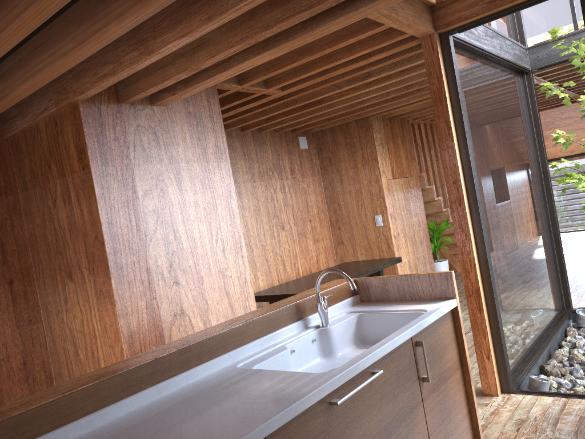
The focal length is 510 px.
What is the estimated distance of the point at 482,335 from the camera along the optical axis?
3.18 m

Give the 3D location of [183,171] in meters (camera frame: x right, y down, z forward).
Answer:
(-0.70, -0.30, 3.02)

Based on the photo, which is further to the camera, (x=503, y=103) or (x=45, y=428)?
(x=503, y=103)

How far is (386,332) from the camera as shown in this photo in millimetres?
2458

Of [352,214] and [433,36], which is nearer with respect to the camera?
[433,36]

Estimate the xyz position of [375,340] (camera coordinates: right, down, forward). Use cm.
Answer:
(36, 58, 249)

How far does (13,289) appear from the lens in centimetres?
298

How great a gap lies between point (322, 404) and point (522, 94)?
4.04 m

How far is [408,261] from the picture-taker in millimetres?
6038

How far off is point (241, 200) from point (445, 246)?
3.91m

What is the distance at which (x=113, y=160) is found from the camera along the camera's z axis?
8.75ft

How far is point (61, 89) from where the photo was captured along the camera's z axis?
259cm

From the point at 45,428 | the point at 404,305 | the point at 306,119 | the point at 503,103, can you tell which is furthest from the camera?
the point at 306,119

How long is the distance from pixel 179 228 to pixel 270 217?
2556 mm

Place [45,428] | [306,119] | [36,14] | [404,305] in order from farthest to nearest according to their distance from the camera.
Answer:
[306,119] → [404,305] → [36,14] → [45,428]

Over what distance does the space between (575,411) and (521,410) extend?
278 mm

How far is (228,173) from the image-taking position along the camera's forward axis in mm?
3306

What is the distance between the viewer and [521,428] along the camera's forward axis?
270cm

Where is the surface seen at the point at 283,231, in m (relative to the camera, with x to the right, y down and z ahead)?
(-0.20, 0.10, 5.60)

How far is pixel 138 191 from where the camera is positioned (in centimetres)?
276

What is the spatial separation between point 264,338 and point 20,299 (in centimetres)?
173

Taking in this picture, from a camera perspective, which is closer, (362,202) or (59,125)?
(59,125)

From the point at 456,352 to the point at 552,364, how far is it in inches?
74.5
